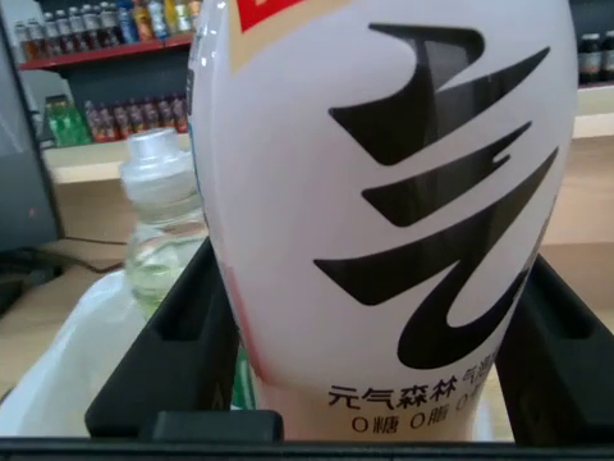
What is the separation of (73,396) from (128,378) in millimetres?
220

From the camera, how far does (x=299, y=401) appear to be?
3.14 inches

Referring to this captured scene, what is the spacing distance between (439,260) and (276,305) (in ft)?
0.089

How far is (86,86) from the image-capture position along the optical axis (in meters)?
2.012

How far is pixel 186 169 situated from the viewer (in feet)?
0.698

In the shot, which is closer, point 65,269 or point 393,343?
point 393,343

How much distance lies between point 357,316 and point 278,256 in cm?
1.6

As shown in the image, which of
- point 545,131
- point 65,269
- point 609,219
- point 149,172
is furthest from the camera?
point 65,269

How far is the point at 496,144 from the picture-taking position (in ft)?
0.184

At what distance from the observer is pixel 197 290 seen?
0.309 ft

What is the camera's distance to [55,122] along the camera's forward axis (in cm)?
187.5

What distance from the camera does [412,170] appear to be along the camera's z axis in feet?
0.183

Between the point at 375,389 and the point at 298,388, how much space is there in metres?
0.014

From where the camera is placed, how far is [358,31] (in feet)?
0.166

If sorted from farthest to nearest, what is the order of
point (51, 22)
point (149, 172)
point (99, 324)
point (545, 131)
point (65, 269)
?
point (51, 22)
point (65, 269)
point (99, 324)
point (149, 172)
point (545, 131)

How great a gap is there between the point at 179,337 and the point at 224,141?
0.146 ft

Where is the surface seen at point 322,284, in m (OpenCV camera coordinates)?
(0.003, 0.008, 0.065)

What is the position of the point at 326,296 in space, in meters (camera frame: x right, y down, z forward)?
(0.003, 0.010, 0.066)

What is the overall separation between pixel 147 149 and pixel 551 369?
0.195 m

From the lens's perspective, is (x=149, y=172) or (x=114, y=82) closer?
(x=149, y=172)

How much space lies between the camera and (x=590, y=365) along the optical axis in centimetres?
7.1

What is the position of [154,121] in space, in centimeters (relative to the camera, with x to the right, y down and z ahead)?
(-69.7, -50.1, 195.2)
